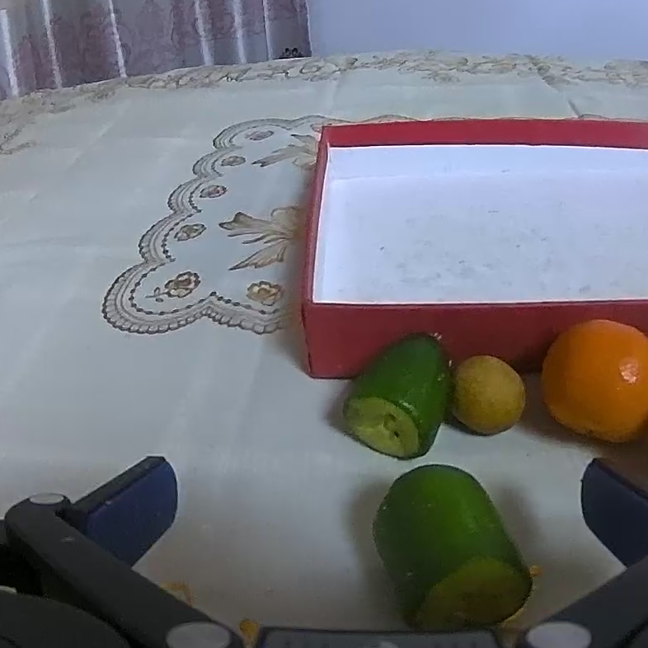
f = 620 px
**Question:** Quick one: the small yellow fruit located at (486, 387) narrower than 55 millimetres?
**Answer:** yes

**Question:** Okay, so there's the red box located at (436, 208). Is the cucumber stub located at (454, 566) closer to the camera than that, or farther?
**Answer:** closer

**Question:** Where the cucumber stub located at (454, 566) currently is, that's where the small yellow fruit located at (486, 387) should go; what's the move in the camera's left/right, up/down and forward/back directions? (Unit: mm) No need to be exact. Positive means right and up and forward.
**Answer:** (-17, -33, -66)

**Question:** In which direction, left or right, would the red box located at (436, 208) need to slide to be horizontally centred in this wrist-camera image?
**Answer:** left

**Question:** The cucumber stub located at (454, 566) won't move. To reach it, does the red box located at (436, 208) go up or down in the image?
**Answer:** down

